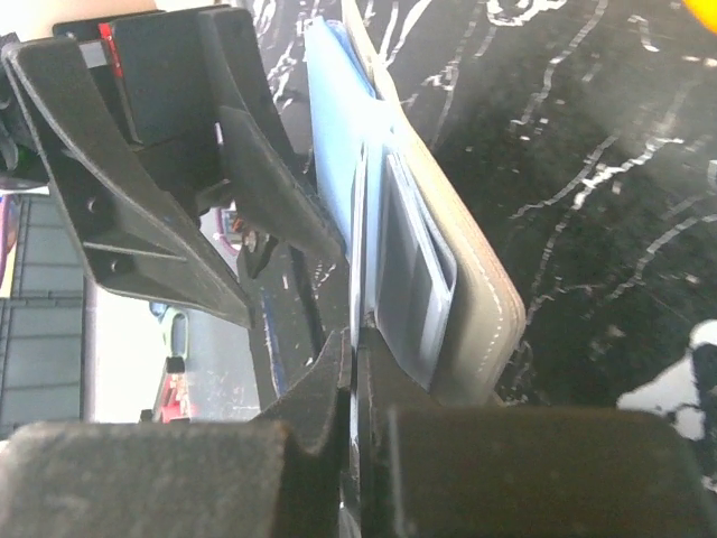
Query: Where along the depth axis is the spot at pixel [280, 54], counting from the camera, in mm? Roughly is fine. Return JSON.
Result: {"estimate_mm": 403}
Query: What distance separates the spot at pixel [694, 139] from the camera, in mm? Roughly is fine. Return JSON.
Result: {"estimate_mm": 120}
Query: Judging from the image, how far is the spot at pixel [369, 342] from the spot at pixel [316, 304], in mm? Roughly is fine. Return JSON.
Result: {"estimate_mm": 215}
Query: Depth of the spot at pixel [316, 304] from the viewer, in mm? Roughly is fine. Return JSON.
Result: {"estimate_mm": 337}
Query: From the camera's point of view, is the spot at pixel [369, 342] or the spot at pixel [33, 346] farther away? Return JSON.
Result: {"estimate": "spot at pixel [33, 346]"}
